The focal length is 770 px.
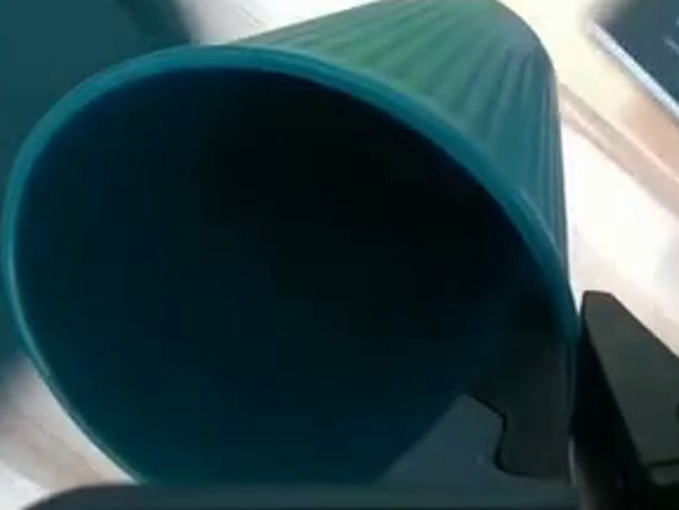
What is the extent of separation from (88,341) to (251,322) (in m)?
0.037

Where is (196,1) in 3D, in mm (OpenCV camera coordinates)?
(-54, -98, 298)

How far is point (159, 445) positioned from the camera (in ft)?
0.393

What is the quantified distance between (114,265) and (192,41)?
17.8 centimetres

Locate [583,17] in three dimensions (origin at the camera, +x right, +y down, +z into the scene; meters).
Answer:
(0.099, -0.096, 0.291)

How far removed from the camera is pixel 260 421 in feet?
0.437

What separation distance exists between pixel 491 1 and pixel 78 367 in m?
0.226

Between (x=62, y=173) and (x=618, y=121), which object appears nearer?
(x=62, y=173)

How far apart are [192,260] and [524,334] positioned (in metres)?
0.077

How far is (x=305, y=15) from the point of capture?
0.973ft

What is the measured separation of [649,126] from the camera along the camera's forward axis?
29.8cm

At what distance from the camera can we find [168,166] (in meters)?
0.141

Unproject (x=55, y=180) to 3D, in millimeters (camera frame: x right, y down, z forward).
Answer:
(-38, -10, 109)

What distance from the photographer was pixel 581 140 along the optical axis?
300 mm

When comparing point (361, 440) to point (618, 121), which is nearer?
point (361, 440)

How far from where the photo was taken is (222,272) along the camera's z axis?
15.4 cm

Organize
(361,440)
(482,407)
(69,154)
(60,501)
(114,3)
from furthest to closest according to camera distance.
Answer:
(114,3) > (361,440) > (69,154) > (482,407) > (60,501)

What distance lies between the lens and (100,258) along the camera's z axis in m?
0.126

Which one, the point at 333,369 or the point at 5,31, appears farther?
the point at 5,31

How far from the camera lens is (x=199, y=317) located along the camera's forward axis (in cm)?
14.4

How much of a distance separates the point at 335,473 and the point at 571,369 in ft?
0.180

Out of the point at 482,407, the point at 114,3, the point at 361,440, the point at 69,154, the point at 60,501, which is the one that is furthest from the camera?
the point at 114,3

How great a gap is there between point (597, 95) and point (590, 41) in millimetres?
22
